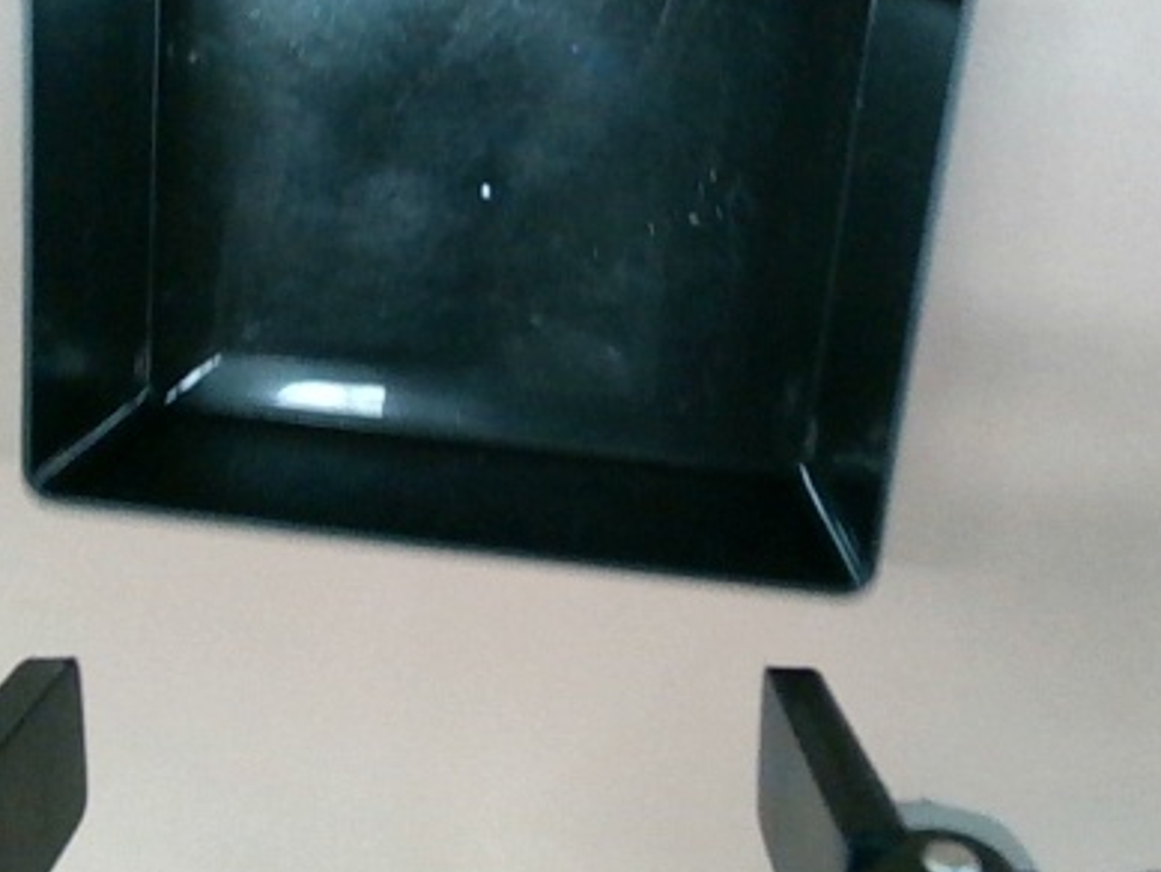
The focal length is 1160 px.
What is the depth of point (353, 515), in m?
0.45
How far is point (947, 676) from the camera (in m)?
0.53
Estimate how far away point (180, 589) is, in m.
0.56
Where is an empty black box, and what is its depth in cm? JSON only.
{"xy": [99, 210], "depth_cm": 47.6}
